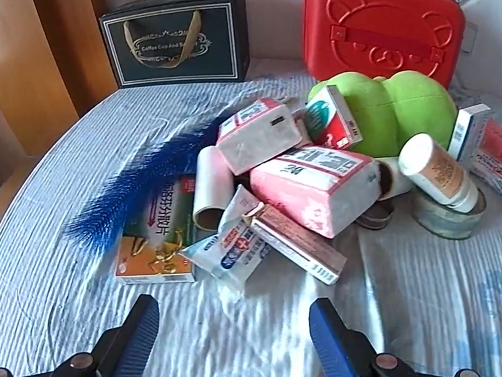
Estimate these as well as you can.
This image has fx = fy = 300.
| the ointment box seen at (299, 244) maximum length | 4 inches |
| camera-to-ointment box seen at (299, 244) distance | 11 inches |
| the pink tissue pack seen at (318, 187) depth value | 10 inches |
